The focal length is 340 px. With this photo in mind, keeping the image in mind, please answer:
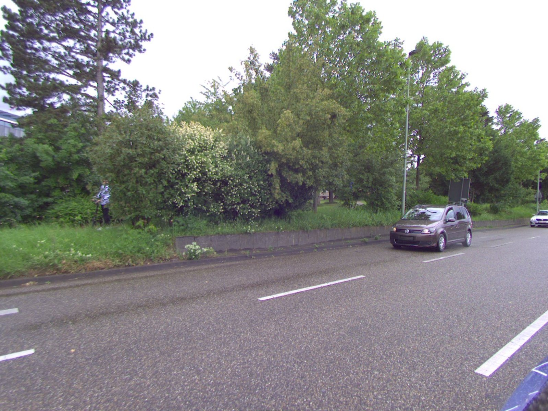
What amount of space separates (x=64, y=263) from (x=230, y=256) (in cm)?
389

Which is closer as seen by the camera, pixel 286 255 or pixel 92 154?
pixel 92 154

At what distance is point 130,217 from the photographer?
29.1 feet

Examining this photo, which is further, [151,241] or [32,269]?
[151,241]

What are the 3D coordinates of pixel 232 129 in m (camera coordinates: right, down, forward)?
(-1.52, -2.64, 12.27)

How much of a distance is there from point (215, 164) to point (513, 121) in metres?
34.5

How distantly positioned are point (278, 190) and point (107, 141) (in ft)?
19.3

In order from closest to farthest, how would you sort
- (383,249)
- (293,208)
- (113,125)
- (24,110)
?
1. (113,125)
2. (383,249)
3. (293,208)
4. (24,110)

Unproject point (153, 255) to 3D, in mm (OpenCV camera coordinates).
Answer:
(-2848, 1142, 8038)

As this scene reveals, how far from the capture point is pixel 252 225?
35.5 ft

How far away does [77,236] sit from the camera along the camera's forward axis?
758 cm

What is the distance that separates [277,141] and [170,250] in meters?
5.38

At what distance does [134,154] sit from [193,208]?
7.26 feet

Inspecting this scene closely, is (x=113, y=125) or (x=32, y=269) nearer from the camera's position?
(x=32, y=269)

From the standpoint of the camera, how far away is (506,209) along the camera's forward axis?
30483 mm

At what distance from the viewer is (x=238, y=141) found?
36.1 ft

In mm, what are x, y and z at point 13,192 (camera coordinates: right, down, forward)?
(-10707, -509, 13845)

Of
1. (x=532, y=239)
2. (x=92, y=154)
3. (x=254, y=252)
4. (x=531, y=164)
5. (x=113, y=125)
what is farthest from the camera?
(x=531, y=164)

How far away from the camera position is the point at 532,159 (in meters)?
32.0

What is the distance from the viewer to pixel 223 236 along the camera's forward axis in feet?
31.5

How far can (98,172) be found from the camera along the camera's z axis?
8.43 m

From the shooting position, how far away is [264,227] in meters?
10.8

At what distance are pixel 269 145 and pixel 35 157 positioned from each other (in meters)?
11.1
